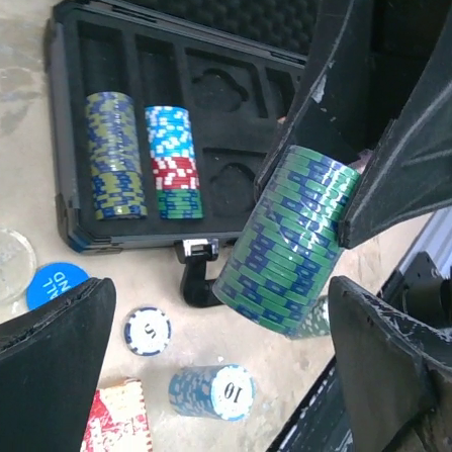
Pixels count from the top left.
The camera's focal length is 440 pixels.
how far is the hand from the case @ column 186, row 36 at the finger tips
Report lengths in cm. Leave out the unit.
34.4

